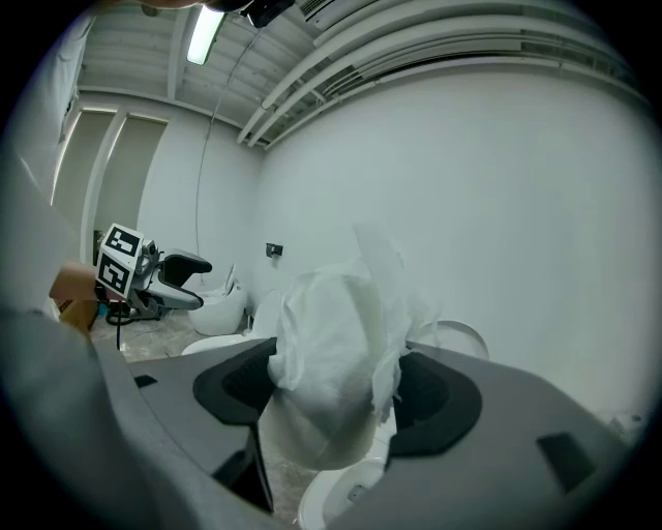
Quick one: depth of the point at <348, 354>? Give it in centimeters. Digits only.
7
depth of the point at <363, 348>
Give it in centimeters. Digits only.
7
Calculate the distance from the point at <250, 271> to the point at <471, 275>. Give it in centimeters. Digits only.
226
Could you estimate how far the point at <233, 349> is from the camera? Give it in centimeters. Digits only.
6
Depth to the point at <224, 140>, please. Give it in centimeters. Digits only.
173
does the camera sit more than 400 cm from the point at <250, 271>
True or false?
false
